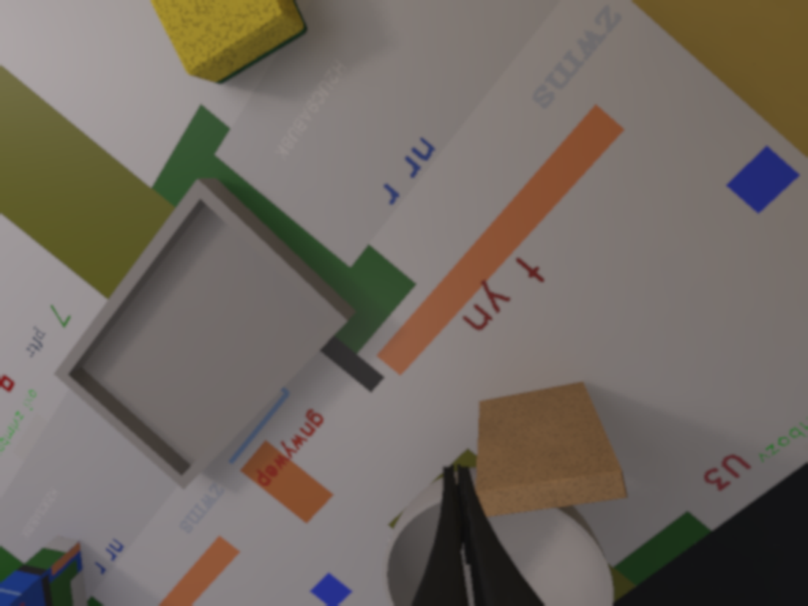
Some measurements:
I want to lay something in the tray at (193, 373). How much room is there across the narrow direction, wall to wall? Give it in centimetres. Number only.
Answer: 10.1
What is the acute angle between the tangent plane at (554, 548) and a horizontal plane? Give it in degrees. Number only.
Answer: 45
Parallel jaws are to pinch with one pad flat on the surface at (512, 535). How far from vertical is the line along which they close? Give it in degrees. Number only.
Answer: 0
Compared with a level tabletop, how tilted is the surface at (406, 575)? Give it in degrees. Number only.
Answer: 71
